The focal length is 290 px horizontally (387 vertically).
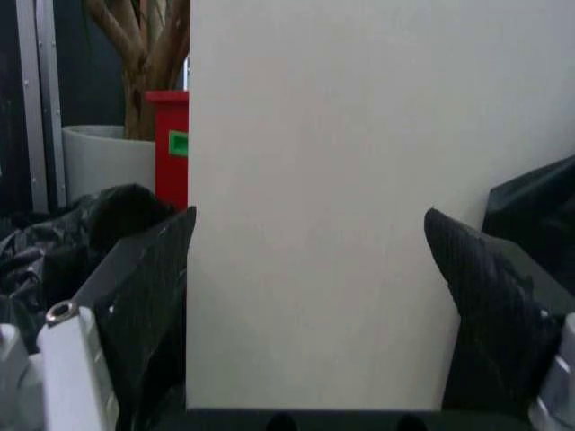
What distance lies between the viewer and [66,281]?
38.4cm

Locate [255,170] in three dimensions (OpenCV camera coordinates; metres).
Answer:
(-0.049, -0.056, 0.469)

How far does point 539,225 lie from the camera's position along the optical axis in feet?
1.21

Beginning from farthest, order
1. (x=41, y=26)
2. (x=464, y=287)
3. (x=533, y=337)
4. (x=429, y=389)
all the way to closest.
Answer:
(x=41, y=26) → (x=429, y=389) → (x=464, y=287) → (x=533, y=337)

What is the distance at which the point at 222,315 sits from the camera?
20.65 inches

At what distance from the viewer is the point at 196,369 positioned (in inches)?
21.92

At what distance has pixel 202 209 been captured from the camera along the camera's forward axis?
1.639ft

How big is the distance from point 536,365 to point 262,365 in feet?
1.62

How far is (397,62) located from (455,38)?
0.07 metres

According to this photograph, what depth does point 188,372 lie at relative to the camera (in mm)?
562

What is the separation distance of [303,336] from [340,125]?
0.27 m

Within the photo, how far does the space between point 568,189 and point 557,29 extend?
0.15 meters

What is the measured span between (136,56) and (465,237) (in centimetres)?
94.7

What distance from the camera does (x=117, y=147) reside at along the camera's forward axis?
28.21 inches

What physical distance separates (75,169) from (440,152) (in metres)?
0.83

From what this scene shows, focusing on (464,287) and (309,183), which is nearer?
(464,287)

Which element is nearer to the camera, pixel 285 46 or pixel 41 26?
pixel 285 46

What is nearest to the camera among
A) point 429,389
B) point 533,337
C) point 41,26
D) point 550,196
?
point 533,337

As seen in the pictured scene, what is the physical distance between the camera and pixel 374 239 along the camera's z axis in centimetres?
44.5

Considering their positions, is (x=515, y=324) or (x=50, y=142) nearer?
(x=515, y=324)

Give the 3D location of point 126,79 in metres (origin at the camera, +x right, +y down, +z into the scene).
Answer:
(-0.469, -0.302, 0.841)

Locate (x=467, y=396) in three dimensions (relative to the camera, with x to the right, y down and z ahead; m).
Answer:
(0.259, 0.192, 0.409)

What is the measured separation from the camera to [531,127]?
0.38m
